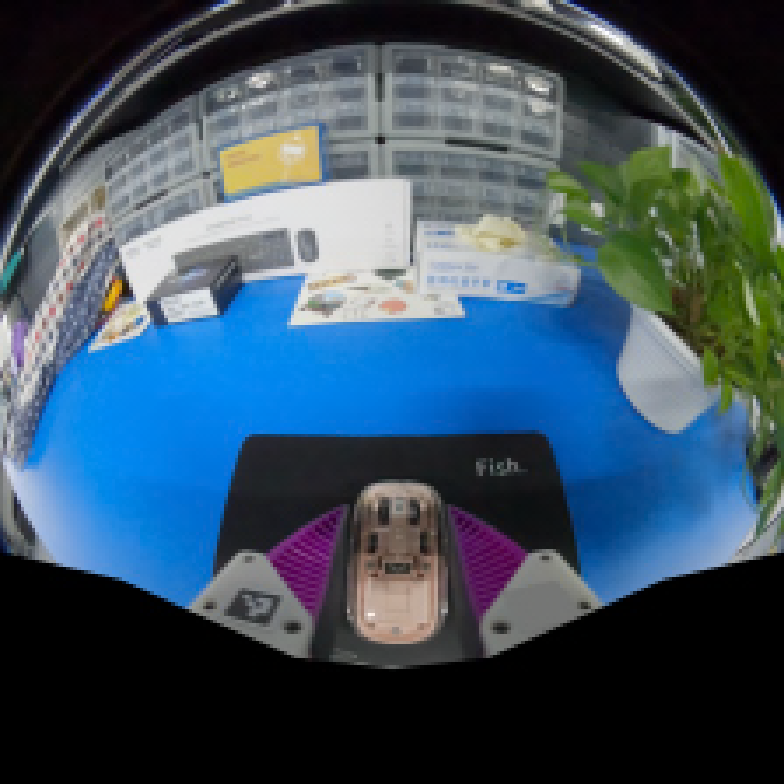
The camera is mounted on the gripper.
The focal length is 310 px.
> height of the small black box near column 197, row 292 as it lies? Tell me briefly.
Its top is 5.4 cm up.
